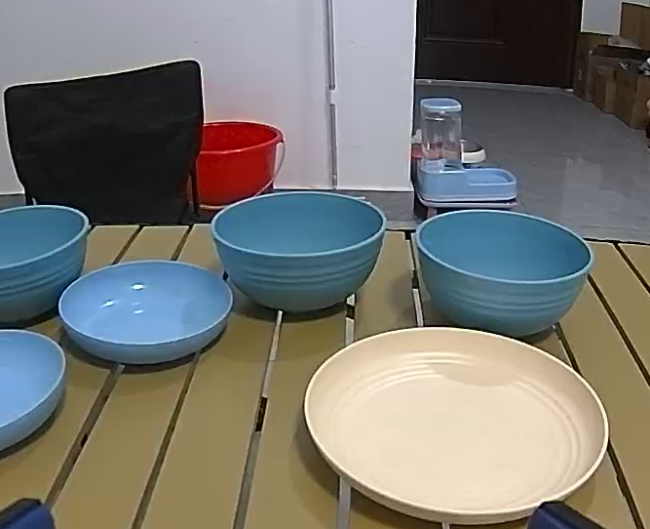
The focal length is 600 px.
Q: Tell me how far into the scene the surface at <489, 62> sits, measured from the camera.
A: 11.3 ft.
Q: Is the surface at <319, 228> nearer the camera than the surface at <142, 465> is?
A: Nope.
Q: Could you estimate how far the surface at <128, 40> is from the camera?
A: 5.9 ft.
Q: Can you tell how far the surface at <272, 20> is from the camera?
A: 5.9 ft.
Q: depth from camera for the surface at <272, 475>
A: 1.1 ft.
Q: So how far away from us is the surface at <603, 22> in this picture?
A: 10.6 ft.
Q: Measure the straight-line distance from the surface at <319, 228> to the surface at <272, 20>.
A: 4.7 ft.
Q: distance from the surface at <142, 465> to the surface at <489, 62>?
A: 11.7 ft.
